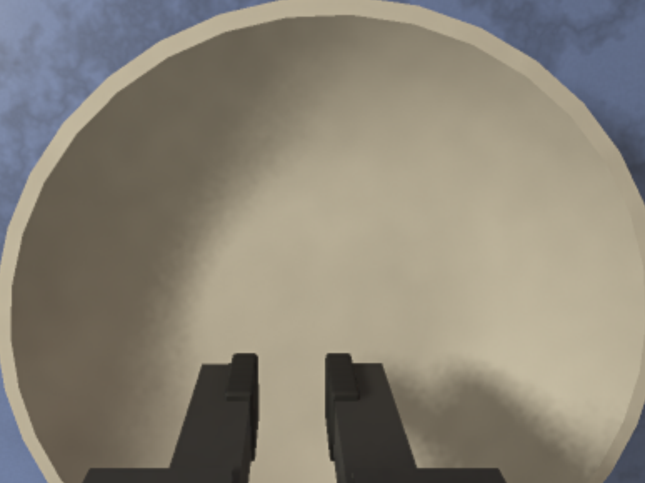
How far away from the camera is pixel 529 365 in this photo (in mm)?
139

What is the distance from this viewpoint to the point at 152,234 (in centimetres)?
13.2

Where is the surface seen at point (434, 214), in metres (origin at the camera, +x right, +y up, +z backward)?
(0.026, 0.006, -0.139)

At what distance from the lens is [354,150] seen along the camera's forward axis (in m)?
0.133

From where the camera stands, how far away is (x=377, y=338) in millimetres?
145

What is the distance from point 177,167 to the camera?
12.7 centimetres

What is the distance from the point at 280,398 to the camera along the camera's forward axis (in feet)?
0.481

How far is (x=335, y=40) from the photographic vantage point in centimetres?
11.2

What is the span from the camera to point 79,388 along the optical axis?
12.7cm

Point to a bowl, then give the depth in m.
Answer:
[334,240], 0.139 m
